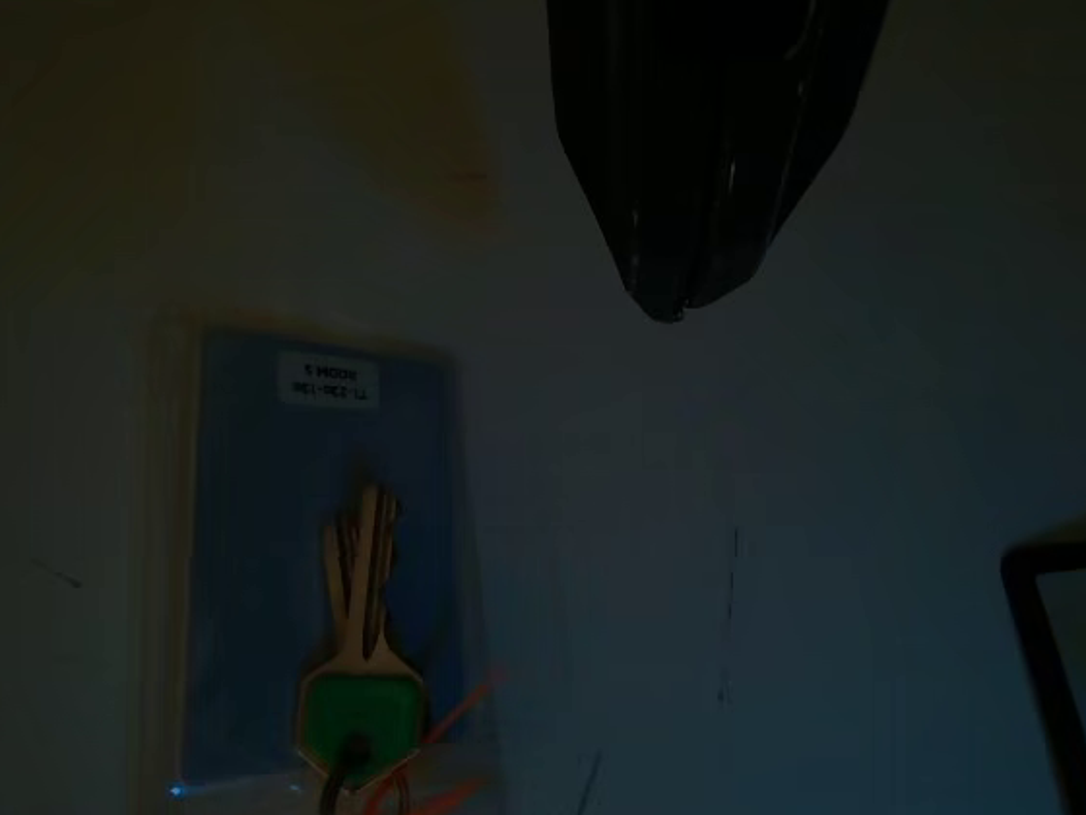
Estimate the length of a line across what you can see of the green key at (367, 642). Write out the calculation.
Real size ≈ 5.5 cm
Opposite edges: (353, 789), (383, 490)
Apparent size = √((383 − 353)² + (789 − 490)²) = 301 px
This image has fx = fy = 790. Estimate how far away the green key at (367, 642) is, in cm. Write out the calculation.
Distance = focal length × real size ÷ apparent size = 790 × 5.5 ÷ 301 = 14.4 cm
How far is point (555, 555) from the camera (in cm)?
17.3
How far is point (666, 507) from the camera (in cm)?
18.9
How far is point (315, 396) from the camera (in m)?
0.16
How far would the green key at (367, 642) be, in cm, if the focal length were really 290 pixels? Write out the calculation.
Distance = focal length × real size ÷ apparent size = 290 × 5.5 ÷ 301 = 5.3 cm
